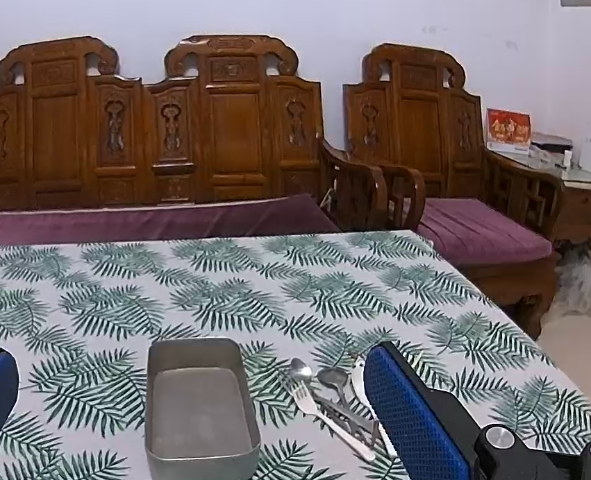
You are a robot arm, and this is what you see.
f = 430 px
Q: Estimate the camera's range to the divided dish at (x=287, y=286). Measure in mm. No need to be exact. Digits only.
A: not in this picture
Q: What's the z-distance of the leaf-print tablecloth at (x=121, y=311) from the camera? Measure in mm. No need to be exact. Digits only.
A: 693
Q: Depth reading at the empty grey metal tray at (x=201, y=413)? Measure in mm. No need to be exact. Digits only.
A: 499
